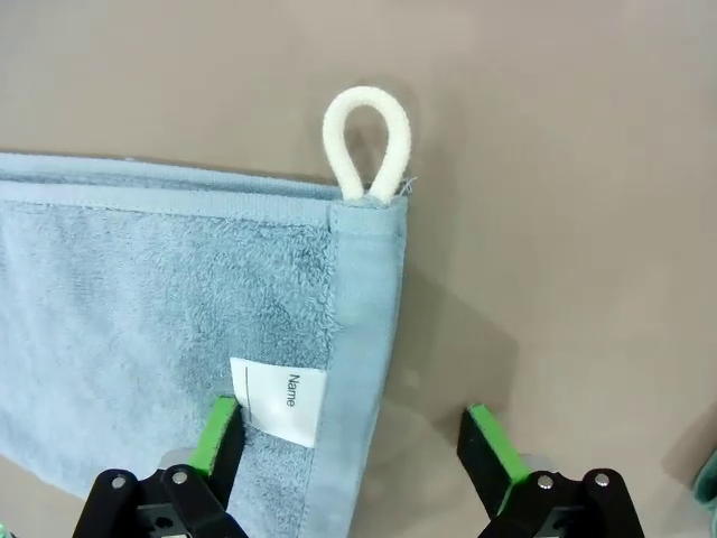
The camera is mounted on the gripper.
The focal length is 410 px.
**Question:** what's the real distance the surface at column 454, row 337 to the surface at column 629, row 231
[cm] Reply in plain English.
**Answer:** Measured in 3D, the distance from the surface at column 454, row 337 to the surface at column 629, row 231 is 6.8 centimetres.

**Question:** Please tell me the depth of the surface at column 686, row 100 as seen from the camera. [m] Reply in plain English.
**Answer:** The z-distance from the camera to the surface at column 686, row 100 is 0.095 metres.

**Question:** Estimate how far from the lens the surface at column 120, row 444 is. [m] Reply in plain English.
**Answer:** The camera is separated from the surface at column 120, row 444 by 0.149 metres.

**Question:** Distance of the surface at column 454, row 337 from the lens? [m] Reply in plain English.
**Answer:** In this image, the depth of the surface at column 454, row 337 is roughly 0.126 metres.

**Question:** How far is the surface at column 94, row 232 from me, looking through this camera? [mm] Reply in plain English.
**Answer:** From where the picture was taken, the surface at column 94, row 232 is about 119 millimetres away.

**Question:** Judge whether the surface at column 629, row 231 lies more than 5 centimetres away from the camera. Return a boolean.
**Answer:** True

